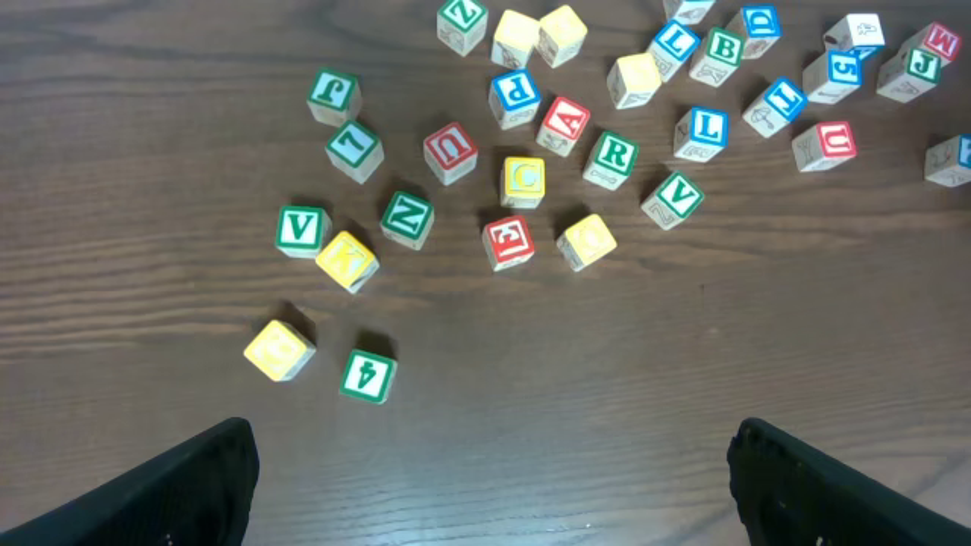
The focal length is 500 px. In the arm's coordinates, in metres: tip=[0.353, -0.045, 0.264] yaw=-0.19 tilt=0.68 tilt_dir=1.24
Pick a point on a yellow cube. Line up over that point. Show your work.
Yellow cube: at (349, 263)
Going straight down, the gripper lands at: (444, 400)
Gap right in the picture: about -0.068 m
Gap up in the picture: about 0.094 m
Picture right, in the arm's axes = (cos(yaw), sin(yaw)) = (cos(-0.19), sin(-0.19)) = (0.982, -0.189)
Picture up, in the arm's axes = (-sin(yaw), cos(yaw)) = (0.189, 0.982)
Move = gap right * picture right + gap up * picture up = -0.068 * (0.982, -0.189) + 0.094 * (0.189, 0.982) = (-0.049, 0.105) m
Goal = tip + move = (0.353, -0.045) + (-0.049, 0.105) = (0.304, 0.060) m
Length of the move = sqrt((-0.049)^2 + 0.105^2) = 0.116 m
Lined up already (within 0.02 m)? 0.116 >= 0.02, so no
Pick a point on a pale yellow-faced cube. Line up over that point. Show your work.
Pale yellow-faced cube: at (518, 31)
Going straight down, the gripper lands at: (444, 400)
Gap right in the picture: about 0.049 m
Gap up in the picture: about 0.284 m
Picture right, in the arm's axes = (cos(yaw), sin(yaw)) = (cos(-0.19), sin(-0.19)) = (0.982, -0.189)
Picture up, in the arm's axes = (-sin(yaw), cos(yaw)) = (0.189, 0.982)
Move = gap right * picture right + gap up * picture up = 0.049 * (0.982, -0.189) + 0.284 * (0.189, 0.982) = (0.102, 0.270) m
Goal = tip + move = (0.353, -0.045) + (0.102, 0.270) = (0.455, 0.225) m
Length of the move = sqrt(0.102^2 + 0.270^2) = 0.289 m
Lined up already (within 0.02 m)? 0.289 >= 0.02, so no
